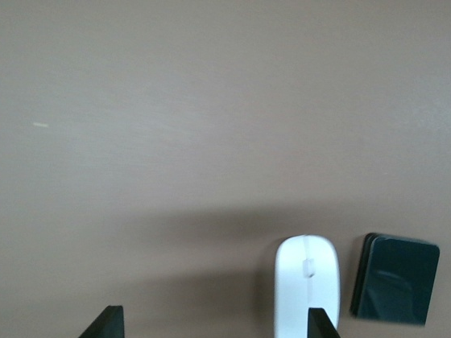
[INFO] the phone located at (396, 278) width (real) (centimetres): 7.5
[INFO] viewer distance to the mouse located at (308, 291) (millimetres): 286
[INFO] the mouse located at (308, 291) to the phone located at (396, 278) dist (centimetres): 8.9
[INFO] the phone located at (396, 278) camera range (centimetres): 29.6
